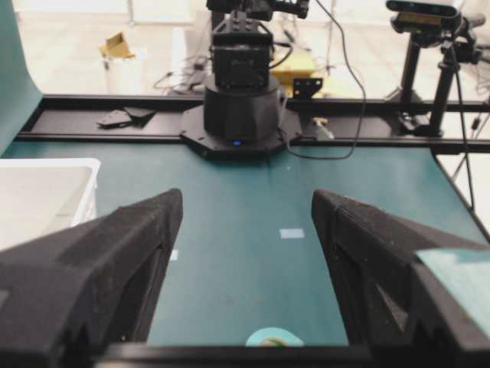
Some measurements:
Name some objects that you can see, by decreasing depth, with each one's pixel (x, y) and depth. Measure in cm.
yellow cardboard piece: [115, 46]; 289.5 cm
white plastic bin: [123, 76]; 286.8 cm
black metal bracket: [303, 88]; 97.6 cm
black metal bracket: [129, 116]; 88.6 cm
white plastic bin: [39, 198]; 54.2 cm

